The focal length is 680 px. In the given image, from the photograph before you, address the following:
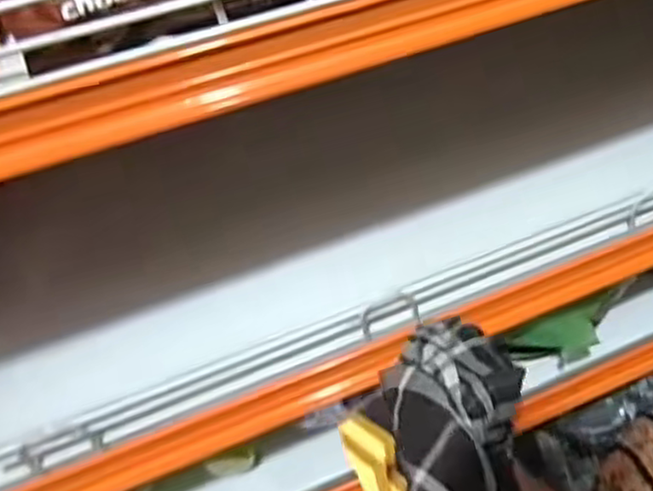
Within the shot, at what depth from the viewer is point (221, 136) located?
0.817m

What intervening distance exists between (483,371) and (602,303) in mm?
308

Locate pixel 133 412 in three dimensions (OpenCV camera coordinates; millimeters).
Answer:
(-135, 114, 576)

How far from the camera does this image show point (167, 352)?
2.627ft

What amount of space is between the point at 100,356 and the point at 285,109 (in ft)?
1.072

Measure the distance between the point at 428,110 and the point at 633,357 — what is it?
0.393m

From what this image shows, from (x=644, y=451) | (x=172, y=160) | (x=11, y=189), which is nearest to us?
(x=644, y=451)

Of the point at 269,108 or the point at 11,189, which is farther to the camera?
the point at 269,108

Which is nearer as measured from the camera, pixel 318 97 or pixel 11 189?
pixel 11 189

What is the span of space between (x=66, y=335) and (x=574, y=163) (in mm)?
599

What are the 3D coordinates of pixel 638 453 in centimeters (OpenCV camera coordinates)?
(25.6, 16.5, 56.0)

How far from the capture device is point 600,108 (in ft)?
2.666

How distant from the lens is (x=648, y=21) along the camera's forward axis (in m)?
0.741

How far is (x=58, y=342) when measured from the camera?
704 mm

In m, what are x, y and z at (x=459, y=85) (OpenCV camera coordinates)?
(0.174, -0.210, 0.858)

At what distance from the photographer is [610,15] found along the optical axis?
0.761 meters

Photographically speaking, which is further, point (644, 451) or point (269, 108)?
point (269, 108)

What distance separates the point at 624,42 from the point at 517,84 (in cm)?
14.7

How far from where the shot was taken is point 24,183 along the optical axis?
69.2 centimetres

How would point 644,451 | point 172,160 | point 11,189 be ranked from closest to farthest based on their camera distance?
point 644,451 < point 11,189 < point 172,160

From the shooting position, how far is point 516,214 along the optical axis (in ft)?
2.910

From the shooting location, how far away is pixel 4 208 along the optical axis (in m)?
0.686

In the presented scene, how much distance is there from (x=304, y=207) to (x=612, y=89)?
0.417 meters
